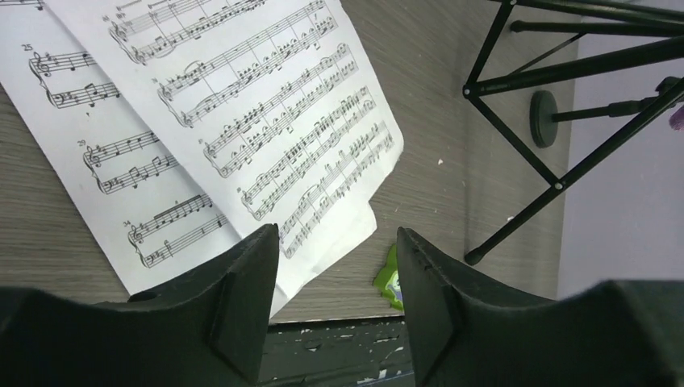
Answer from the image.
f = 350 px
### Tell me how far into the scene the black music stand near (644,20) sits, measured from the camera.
Approximately 28.2 cm.

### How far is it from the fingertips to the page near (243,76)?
Approximately 17.1 cm.

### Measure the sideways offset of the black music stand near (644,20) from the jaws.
Right 25.0 cm.

